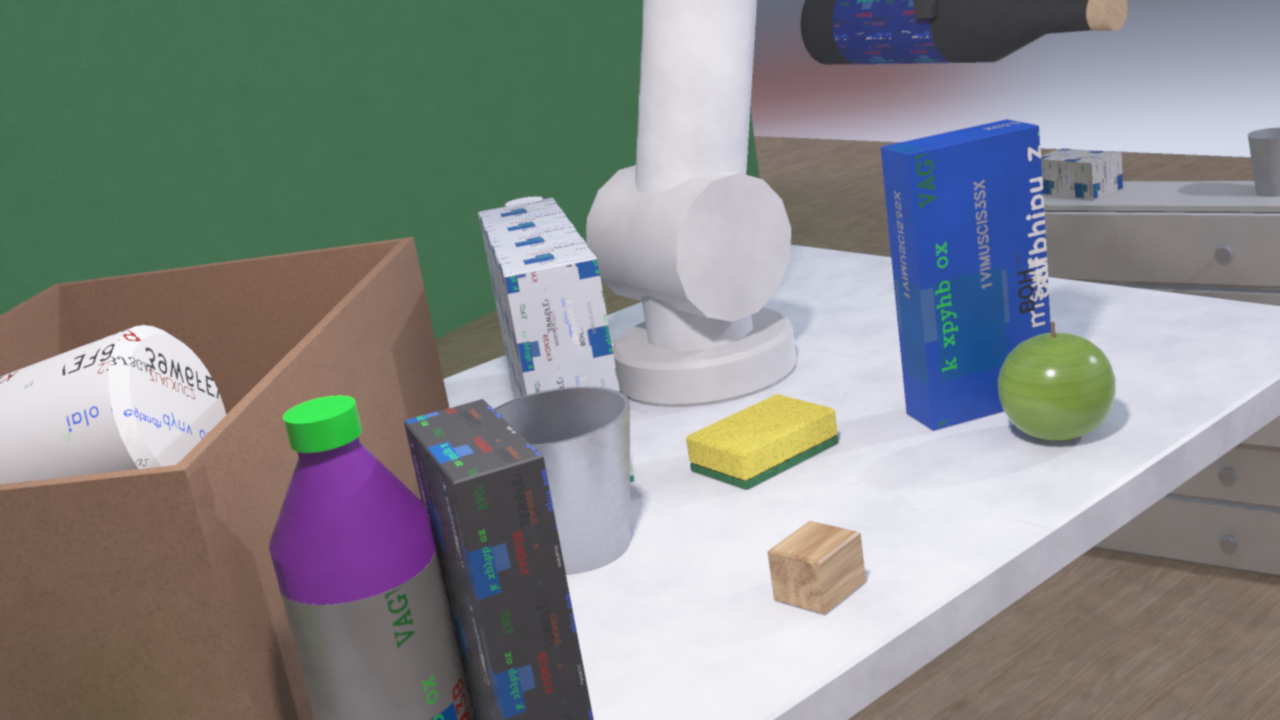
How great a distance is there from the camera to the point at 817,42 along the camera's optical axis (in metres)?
1.243

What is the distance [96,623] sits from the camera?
1.908ft

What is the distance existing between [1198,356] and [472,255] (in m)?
3.730

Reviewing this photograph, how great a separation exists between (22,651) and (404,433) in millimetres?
292

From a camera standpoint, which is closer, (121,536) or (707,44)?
(121,536)

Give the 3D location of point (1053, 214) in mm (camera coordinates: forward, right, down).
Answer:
(2304, 705, -248)

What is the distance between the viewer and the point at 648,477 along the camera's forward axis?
2.940ft

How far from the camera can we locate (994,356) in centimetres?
89.3

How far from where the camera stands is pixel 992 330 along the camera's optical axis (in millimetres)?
887

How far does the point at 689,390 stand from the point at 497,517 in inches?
18.86

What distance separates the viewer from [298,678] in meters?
0.640

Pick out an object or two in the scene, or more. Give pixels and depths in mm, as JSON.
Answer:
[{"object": "bottle", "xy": [362, 580], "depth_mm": 553}]

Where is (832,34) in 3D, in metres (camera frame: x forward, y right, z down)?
(1.224, 0.174, -0.295)

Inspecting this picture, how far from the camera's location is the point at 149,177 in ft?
11.618

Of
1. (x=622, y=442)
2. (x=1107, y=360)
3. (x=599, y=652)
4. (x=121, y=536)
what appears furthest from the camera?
(x=1107, y=360)

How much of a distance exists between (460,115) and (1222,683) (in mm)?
3091

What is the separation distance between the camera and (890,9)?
1168 millimetres

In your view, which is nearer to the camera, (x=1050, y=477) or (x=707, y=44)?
(x=1050, y=477)
